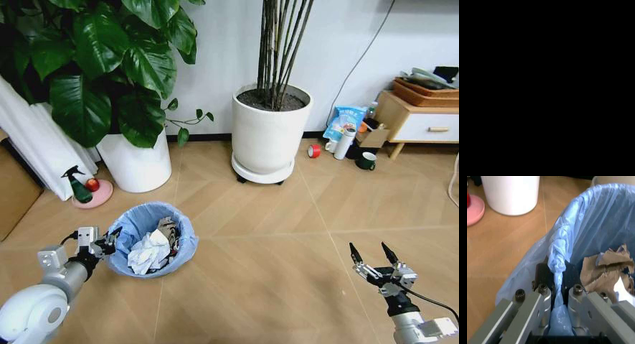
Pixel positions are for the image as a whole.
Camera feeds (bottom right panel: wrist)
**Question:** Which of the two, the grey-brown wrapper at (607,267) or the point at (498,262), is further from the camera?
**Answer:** The point at (498,262).

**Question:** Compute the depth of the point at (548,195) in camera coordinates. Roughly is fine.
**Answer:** About 87 centimetres.

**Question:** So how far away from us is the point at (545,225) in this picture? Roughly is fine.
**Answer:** About 70 centimetres.

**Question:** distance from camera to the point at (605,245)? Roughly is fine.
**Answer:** About 21 centimetres.

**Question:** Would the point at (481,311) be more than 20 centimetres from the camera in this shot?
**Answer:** Yes.

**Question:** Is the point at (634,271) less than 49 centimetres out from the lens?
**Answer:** Yes.

